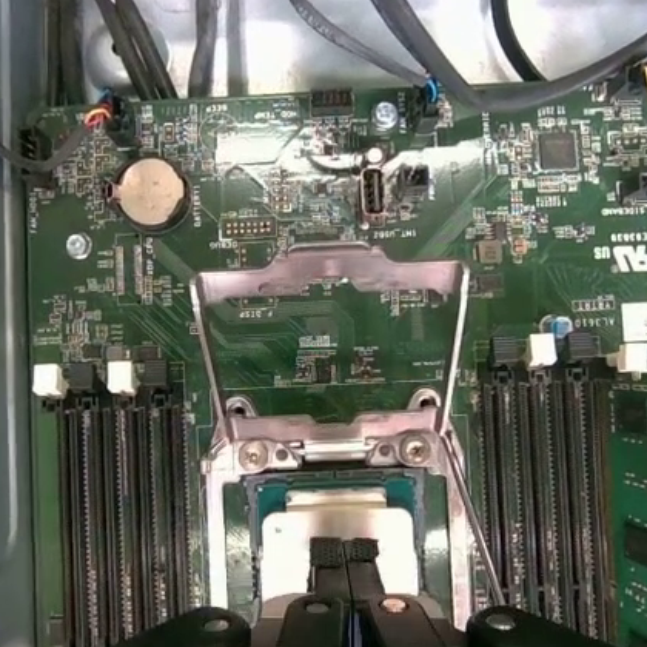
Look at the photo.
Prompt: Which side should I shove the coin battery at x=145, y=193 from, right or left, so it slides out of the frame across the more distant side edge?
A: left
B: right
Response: A

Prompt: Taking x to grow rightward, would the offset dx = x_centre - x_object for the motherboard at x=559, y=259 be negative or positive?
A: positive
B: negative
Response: B

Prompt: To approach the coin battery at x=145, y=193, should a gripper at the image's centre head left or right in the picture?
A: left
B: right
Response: A

